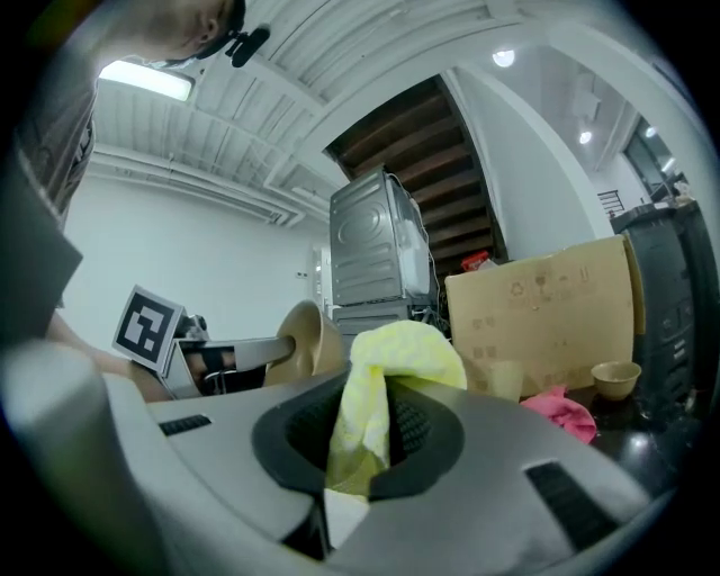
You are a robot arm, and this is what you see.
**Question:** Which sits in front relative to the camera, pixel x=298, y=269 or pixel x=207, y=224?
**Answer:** Pixel x=207, y=224.

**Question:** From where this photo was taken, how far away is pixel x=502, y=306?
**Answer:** ~0.33 m.

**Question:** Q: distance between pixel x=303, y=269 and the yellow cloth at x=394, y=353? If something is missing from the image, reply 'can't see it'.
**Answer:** ~2.64 m.

